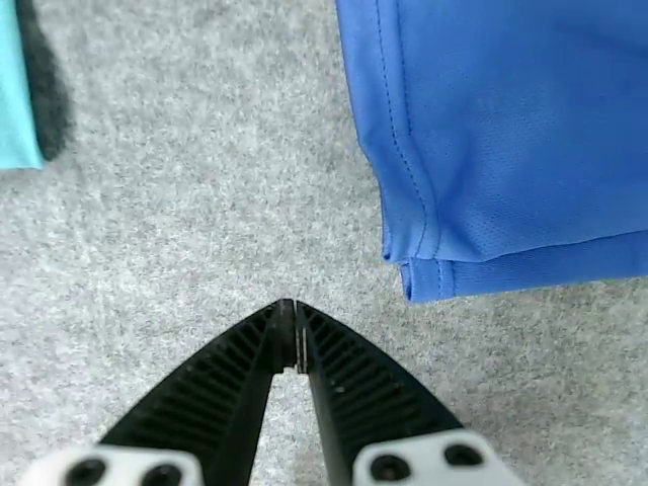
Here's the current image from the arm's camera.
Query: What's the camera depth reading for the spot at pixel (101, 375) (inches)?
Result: 8.1
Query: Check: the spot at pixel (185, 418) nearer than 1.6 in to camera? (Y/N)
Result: N
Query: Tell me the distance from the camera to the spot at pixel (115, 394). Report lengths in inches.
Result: 8.3
